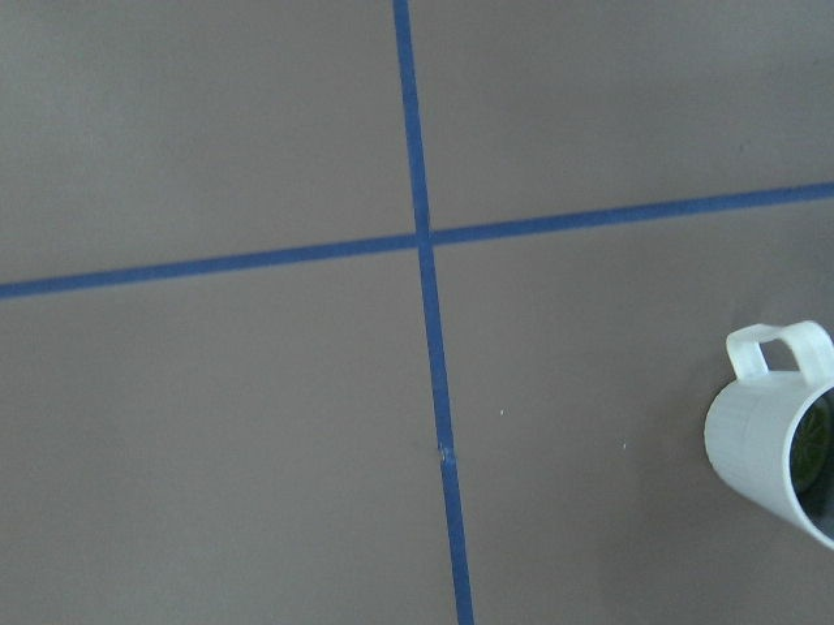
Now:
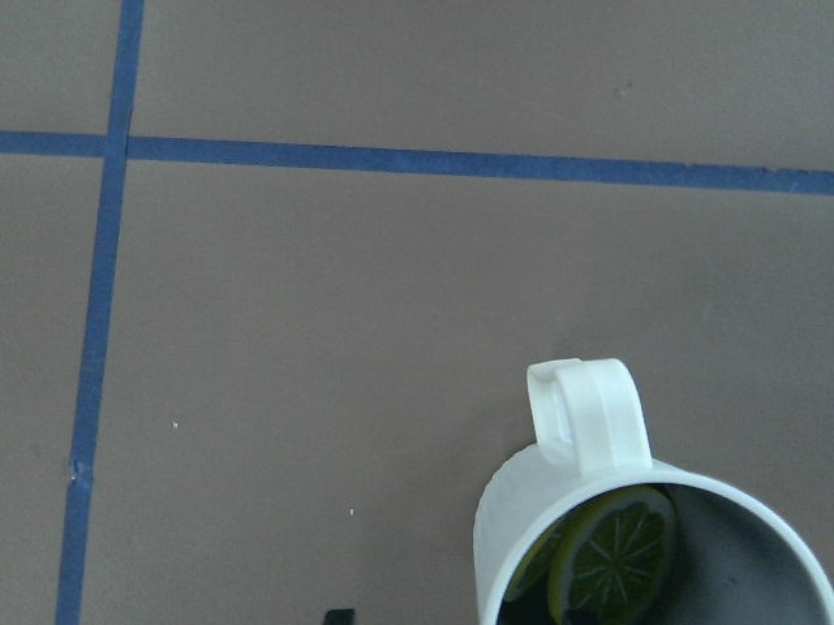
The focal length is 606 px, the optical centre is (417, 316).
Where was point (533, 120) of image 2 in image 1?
[691, 176]
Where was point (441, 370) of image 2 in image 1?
[664, 346]
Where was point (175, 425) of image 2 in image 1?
[502, 412]
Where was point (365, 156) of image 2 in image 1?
[588, 218]
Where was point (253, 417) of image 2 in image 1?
[551, 397]
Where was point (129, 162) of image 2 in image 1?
[434, 248]
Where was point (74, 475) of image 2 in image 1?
[443, 456]
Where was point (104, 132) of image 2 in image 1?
[414, 230]
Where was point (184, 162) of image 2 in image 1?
[470, 242]
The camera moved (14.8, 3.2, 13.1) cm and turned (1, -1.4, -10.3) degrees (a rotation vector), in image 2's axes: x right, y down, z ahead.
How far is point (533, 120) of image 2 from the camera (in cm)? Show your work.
Match in image 1: (691, 176)
Lens distortion: small
Without the rotation = (691, 176) rotated by (-1, 1.4, 10.3) degrees = (728, 238)
Parallax in x = 728 - 533 = 195 px
Pixels from centre = 728 - 417 = 311 px
Depth = (focal length · move right - pixels from centre · move ahead) / parallax = (606 · 14.8 - 311 · 13.1) / 195 = (8968.8 - 4074.1) / 195 = 4894.7 / 195 = 25.1 cm
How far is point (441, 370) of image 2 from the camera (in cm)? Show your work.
Match in image 1: (664, 346)
Lens distortion: small
Without the rotation = (664, 346) rotated by (-1, 1.4, 10.3) degrees = (671, 402)
Parallax in x = 671 - 441 = 230 px
Pixels from centre = 671 - 417 = 254 px
Depth = (focal length · move right - pixels from centre · move ahead) / parallax = (606 · 14.8 - 254 · 13.1) / 230 = (8968.8 - 3327.4) / 230 = 5641.4 / 230 = 24.5 cm
